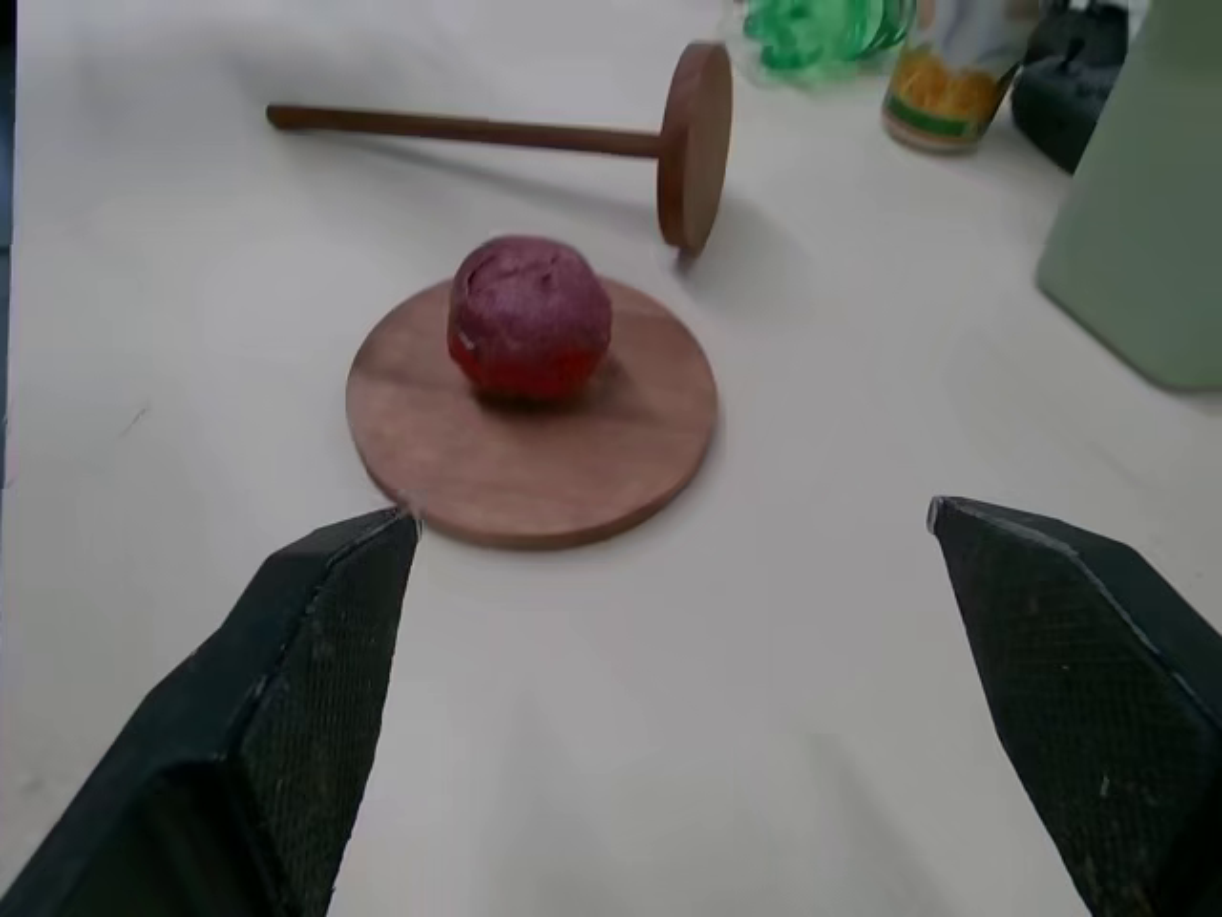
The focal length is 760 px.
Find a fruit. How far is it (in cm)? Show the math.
Pixel: (527, 335)
Endpoints: (449, 311), (609, 325)
Size in pixels = √((609 − 449)² + (325 − 311)²) = 161 px
Real size ≈ 5.5 cm
Distance from the camera = focal length × real size / size in pixels = 760 × 5.5 / 161 = 26.0 cm
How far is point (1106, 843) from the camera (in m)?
0.067
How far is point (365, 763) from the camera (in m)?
0.082
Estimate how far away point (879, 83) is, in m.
0.511
